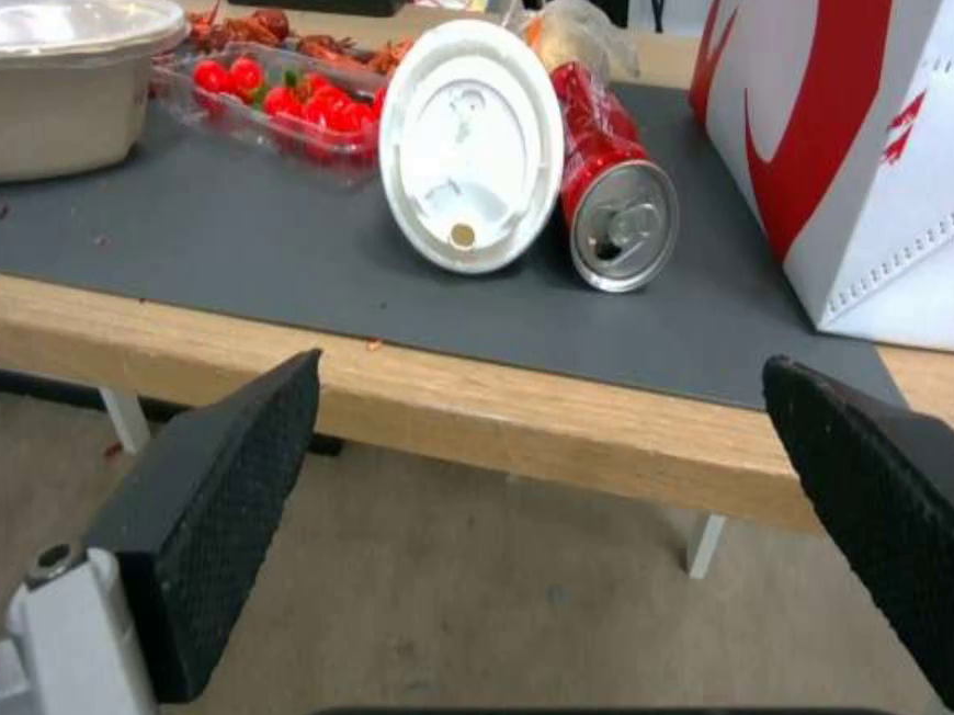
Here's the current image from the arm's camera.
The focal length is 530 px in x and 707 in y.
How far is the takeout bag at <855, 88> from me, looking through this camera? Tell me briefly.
The depth of the takeout bag at <855, 88> is 231 millimeters.
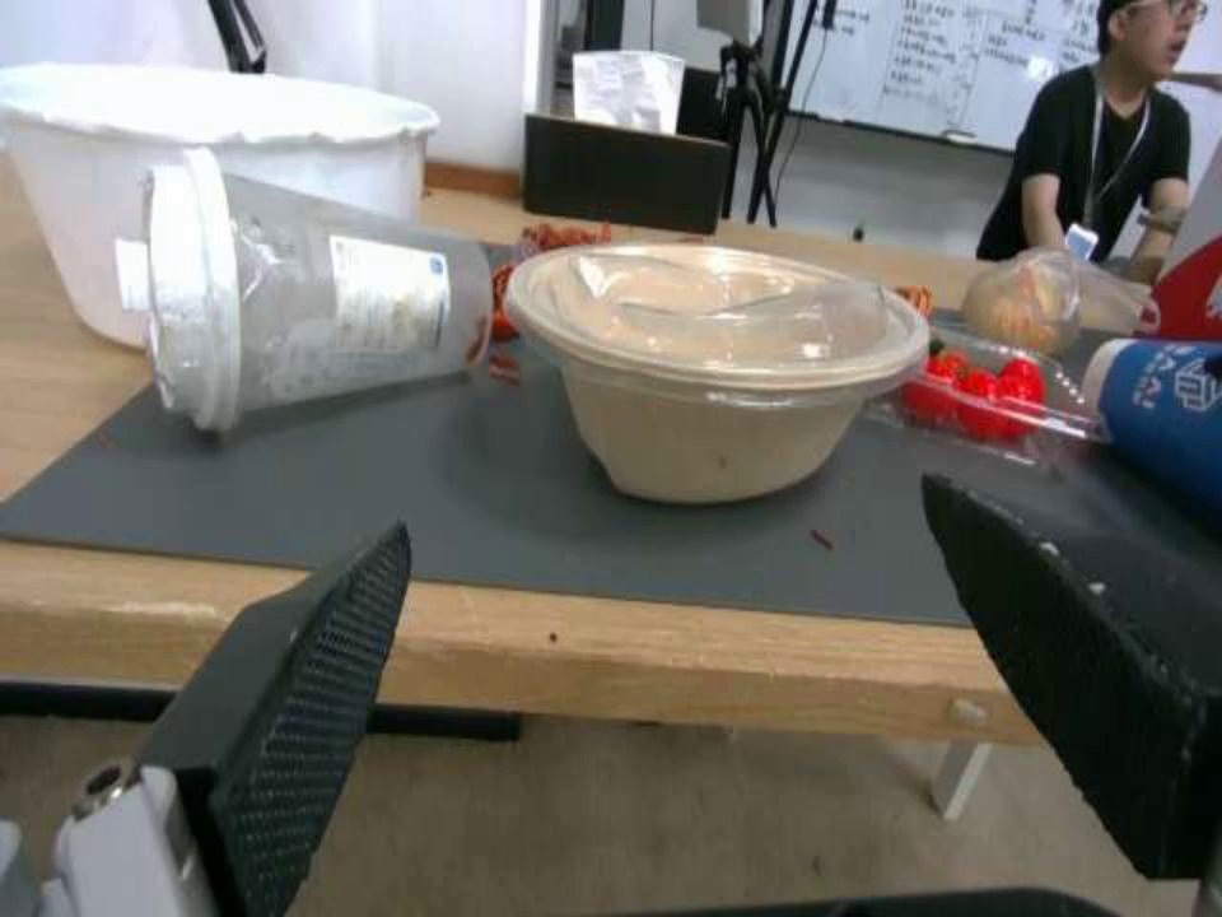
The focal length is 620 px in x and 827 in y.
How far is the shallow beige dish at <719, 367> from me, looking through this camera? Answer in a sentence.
The depth of the shallow beige dish at <719, 367> is 221 millimeters.
